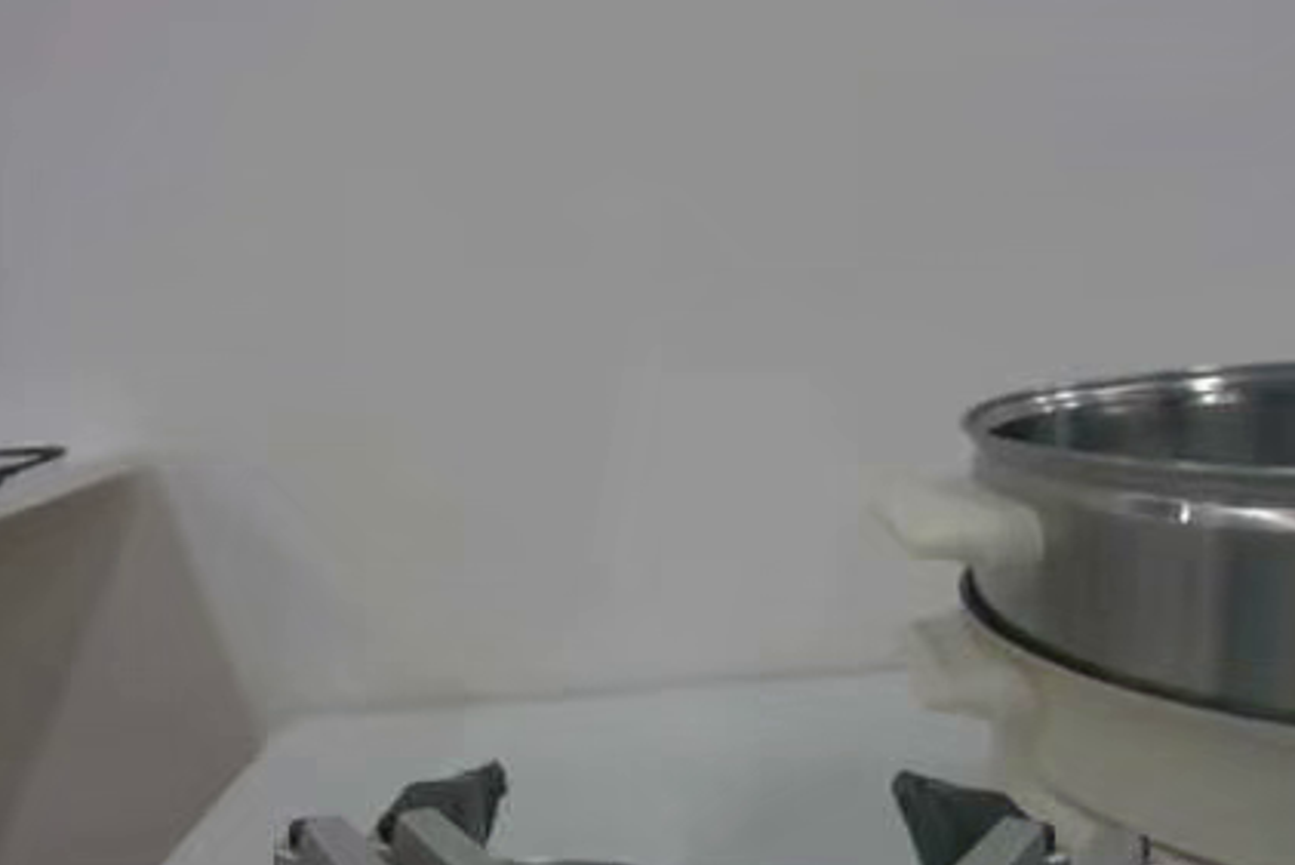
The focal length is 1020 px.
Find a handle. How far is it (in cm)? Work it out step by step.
Location: (952, 521)
Opposite edges: (884, 524), (1038, 524)
Size in pixels = 1038 − 884 = 154 px
True size ≈ 5.5 cm
Distance = focal length × true size / size in pixels = 1020 × 5.5 / 154 = 36.4 cm
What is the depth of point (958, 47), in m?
0.65
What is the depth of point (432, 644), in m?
0.73
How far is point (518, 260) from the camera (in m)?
0.67
